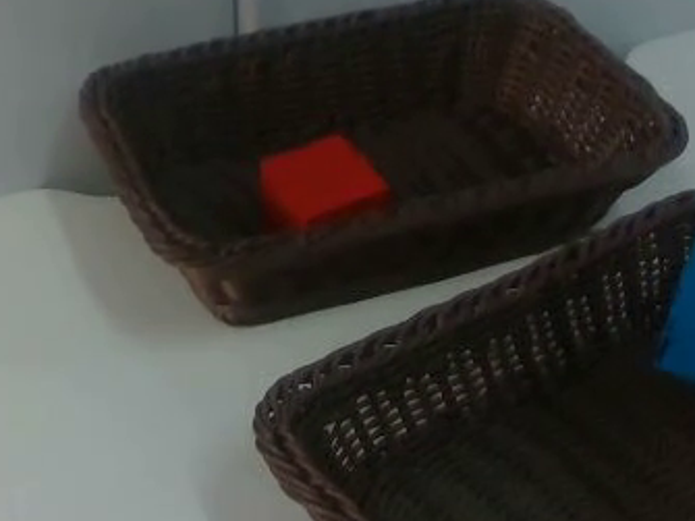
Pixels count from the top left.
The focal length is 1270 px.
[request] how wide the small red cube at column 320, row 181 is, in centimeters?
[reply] 5.8 centimeters
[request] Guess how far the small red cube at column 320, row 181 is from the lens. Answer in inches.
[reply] 25.2 inches
